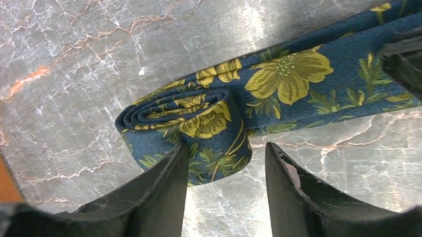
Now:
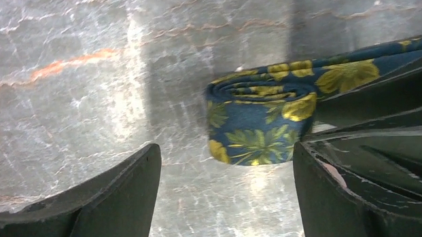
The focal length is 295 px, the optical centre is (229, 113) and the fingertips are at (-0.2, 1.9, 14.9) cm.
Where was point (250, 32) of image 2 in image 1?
[139, 32]
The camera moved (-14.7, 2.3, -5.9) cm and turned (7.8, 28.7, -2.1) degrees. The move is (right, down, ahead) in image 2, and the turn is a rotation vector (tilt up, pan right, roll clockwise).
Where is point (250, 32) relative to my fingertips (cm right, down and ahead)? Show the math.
Same point in image 1: (139, 32)
Lens distortion: small
Corrected for the turn = (139, 32) rotated by (-7.8, -28.7, 2.1) degrees = (-61, 46)
Parallax in x = -61 - 250 = -311 px
Pixels from centre = -61 - 229 = -290 px
Depth = (focal length * move right - pixels from centre * move ahead) / parallax = (295 * (-14.7) - (-290) * (-5.9)) / (-311) = (-4336.5 - 1711) / (-311) = -6047.5 / (-311) = 19.4 cm
Right of the camera = (x - centre x) * depth / focal length = (250 - 229) * 19.4 / 295 = 1.4 cm
Down from the camera = (y - centre y) * depth / focal length = (32 - 113) * 19.4 / 295 = -5.3 cm
Offset = (right, down, depth) - fingertips = (1.4, -5.3, 19.4) - (-0.2, 1.9, 14.9) = (1.6, -7.2, 4.5) cm
Between the fingers? no
